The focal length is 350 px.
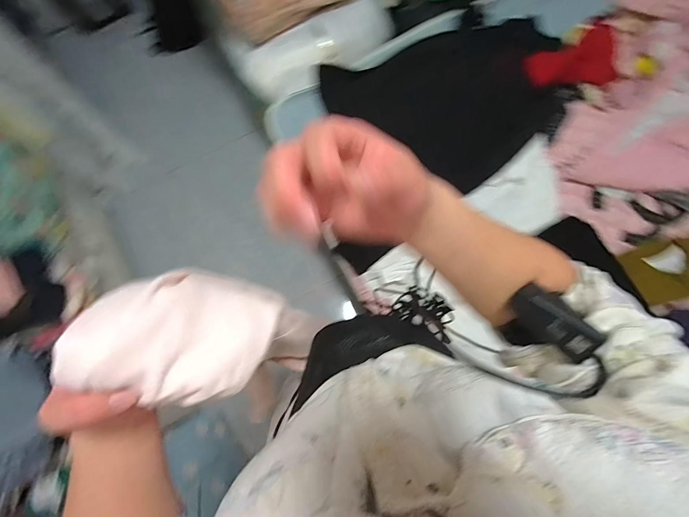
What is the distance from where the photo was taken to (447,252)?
293mm

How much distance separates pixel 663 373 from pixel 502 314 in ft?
0.382

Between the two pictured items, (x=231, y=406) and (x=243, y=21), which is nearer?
(x=243, y=21)

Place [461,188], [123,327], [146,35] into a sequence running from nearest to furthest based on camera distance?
[123,327] < [461,188] < [146,35]

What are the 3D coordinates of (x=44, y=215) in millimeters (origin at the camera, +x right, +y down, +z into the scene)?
(-865, -123, 998)

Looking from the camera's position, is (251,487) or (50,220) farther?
(50,220)

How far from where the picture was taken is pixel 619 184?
1.034 metres

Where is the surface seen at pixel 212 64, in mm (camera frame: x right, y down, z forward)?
(-676, -991, 1770)

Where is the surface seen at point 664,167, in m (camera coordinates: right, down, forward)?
(0.912, -0.258, 0.981)

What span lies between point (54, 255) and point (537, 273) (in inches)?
48.27

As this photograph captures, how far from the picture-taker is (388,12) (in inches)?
43.53

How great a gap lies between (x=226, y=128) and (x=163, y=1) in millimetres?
584

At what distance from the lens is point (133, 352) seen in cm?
21.4

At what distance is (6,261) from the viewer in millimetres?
815

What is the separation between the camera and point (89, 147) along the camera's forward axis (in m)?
1.405

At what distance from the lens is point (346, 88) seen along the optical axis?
97.1cm

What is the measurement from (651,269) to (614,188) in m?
0.249

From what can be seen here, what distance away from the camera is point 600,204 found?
98.9cm

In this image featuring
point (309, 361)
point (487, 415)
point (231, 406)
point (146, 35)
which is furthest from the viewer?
point (146, 35)

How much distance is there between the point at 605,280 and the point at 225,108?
6.490 ft

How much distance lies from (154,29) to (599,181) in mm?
2058

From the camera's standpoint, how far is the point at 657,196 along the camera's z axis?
98.9cm

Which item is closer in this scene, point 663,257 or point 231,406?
point 663,257
